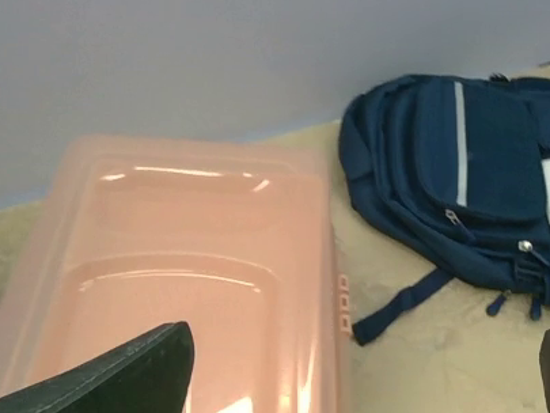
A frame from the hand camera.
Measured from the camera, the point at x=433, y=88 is 76 centimeters away.
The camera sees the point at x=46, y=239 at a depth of 40 centimeters.
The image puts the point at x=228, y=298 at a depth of 37 centimeters.
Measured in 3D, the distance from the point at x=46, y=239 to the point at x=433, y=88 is 53 centimeters.
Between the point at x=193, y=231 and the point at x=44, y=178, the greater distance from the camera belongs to the point at x=44, y=178.
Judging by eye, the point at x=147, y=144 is 45 centimeters from the camera.
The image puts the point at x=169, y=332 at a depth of 14 centimeters.
